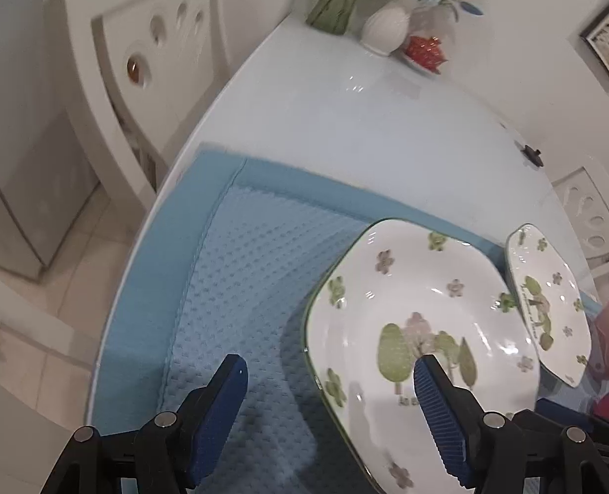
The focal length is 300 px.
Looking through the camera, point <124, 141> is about 23.1 cm away.
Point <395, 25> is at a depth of 50.5 cm.
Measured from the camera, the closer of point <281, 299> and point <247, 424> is point <247, 424>.
